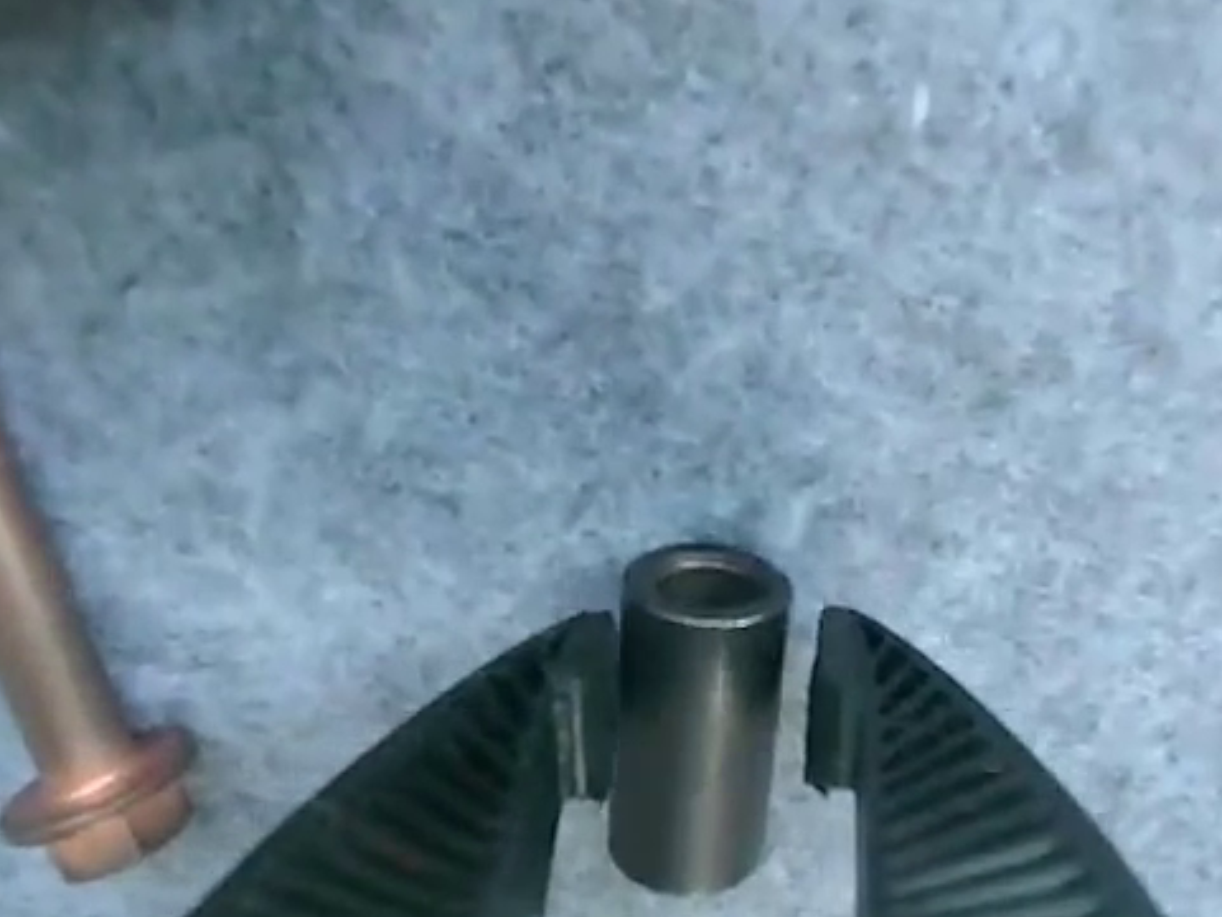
Prompt: Tell me how wide the black sleeve is.
Response: 1.5 cm

Prompt: So how long's the black sleeve?
Options: 5.4 cm | 1.4 cm | 2.2 cm | 3.5 cm
Response: 3.5 cm

